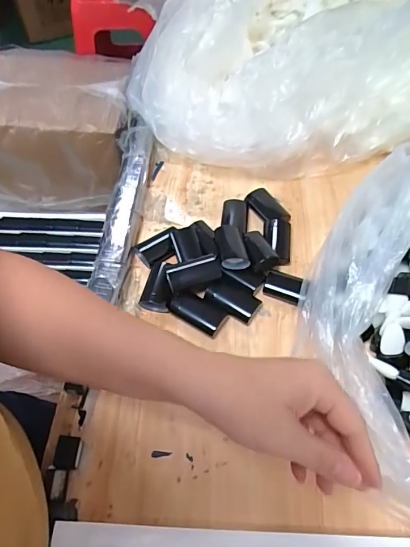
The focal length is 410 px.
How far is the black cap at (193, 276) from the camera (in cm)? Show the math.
Edge pixels: (168, 283), (220, 267)
True size ≈ 6.2 cm
Size in pixels = √((220 − 168)² + (283 − 267)²) = 54 px
Depth = focal length × true size / size in pixels = 410 × 6.2 / 54 = 47.1 cm
